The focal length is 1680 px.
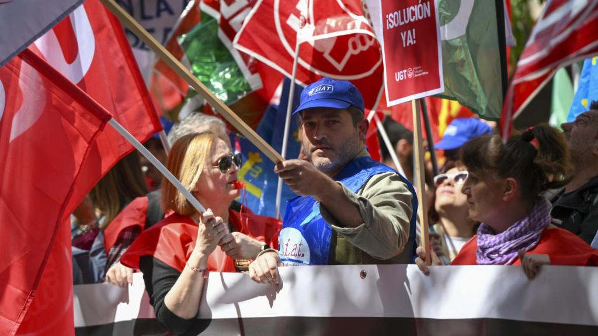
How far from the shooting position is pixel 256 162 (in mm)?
12586

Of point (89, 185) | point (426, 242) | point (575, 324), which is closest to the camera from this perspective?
point (575, 324)

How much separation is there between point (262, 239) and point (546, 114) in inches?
863

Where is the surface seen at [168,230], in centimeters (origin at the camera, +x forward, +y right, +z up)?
(808, -63, -30)

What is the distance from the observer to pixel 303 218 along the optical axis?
697 cm

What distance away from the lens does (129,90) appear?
912 cm

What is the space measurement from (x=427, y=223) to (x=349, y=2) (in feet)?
15.1

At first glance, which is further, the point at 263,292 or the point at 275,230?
the point at 275,230

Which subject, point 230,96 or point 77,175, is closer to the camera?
point 77,175

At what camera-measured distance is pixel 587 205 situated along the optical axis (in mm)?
8094

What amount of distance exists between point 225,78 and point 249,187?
3.35ft

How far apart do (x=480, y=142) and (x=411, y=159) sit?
7.24 metres

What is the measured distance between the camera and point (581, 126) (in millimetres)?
8547

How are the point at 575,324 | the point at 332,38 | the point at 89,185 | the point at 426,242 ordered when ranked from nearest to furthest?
the point at 575,324
the point at 426,242
the point at 89,185
the point at 332,38

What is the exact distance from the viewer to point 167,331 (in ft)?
25.5

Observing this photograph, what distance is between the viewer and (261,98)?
1283 centimetres

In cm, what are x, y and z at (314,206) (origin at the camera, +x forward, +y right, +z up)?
(701, 6, -16)

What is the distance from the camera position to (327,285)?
657cm

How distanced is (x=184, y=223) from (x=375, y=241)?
7.79 ft

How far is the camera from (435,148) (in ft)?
42.6

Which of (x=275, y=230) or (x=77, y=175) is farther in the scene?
(x=275, y=230)

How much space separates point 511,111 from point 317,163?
2.20 meters

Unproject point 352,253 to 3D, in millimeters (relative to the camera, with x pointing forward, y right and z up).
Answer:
(6711, 213, -341)
